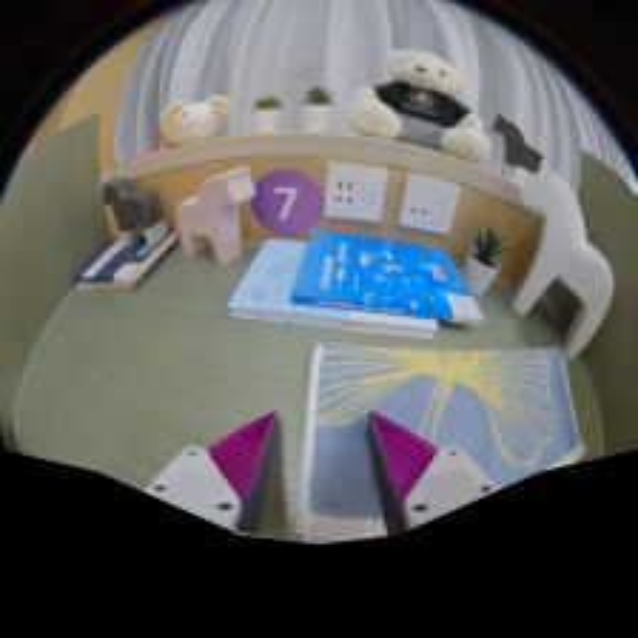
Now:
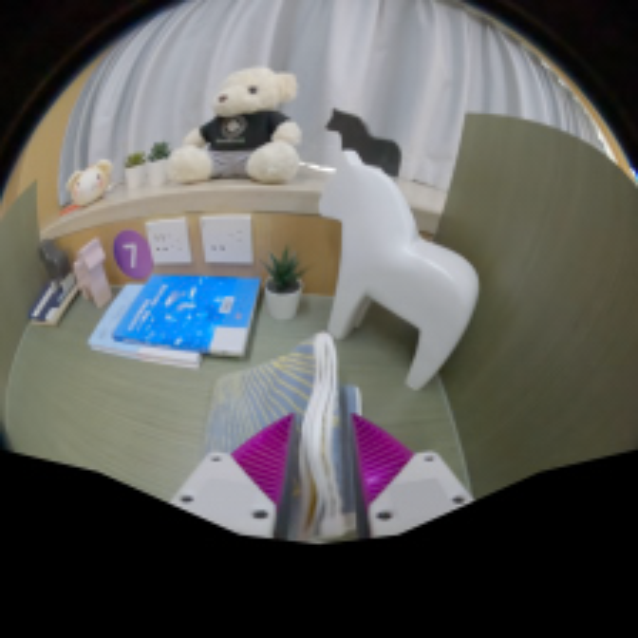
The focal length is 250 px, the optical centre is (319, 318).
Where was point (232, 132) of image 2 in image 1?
[421, 102]
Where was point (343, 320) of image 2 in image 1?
[534, 297]
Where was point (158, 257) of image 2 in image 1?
[333, 210]
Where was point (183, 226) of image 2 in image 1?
[384, 178]
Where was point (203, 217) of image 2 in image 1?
[410, 175]
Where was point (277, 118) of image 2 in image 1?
[458, 105]
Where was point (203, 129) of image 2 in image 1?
[380, 90]
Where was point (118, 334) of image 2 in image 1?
[301, 294]
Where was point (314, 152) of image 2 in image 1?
hidden
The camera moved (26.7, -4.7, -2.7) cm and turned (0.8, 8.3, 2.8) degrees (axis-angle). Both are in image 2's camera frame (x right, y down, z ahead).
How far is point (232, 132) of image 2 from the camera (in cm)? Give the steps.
Same point in image 1: (421, 102)
Lens distortion: too large to triangulate
Depth by eye ≈ 32.0 cm
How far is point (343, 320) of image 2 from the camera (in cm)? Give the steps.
Same point in image 1: (534, 297)
Lens distortion: too large to triangulate
Depth by eye ≈ 36.6 cm
